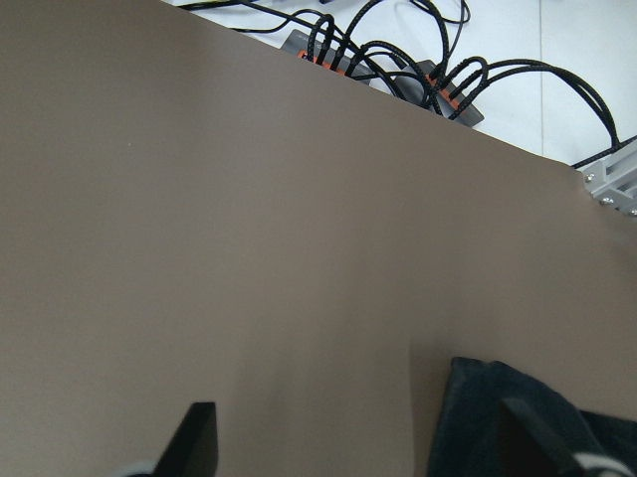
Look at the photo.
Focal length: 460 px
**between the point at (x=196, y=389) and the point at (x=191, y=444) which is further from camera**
The point at (x=196, y=389)

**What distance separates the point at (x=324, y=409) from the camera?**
270 mm

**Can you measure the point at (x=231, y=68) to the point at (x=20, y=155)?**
155 mm

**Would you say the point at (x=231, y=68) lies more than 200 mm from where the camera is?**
Yes

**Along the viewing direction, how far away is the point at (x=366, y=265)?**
323 mm

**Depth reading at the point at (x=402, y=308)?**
318 mm

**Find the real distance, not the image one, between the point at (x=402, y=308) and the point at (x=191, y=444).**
226 mm

